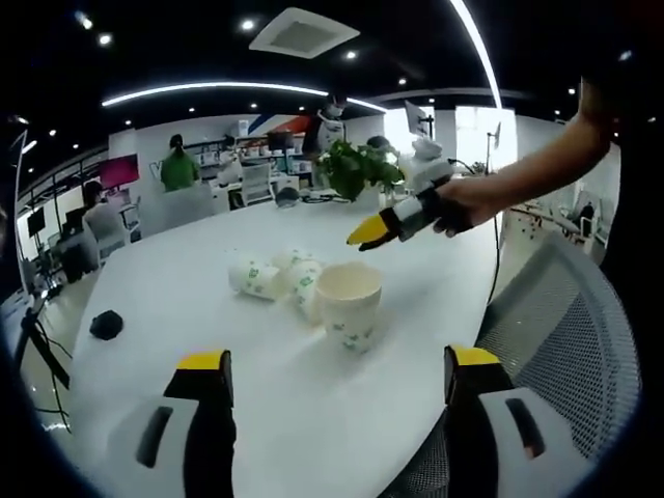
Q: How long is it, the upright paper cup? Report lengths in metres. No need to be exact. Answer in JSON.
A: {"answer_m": 0.09}
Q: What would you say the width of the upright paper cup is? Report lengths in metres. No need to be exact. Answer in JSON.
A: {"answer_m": 0.06}
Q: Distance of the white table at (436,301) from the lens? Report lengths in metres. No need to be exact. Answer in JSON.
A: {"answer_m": 0.34}
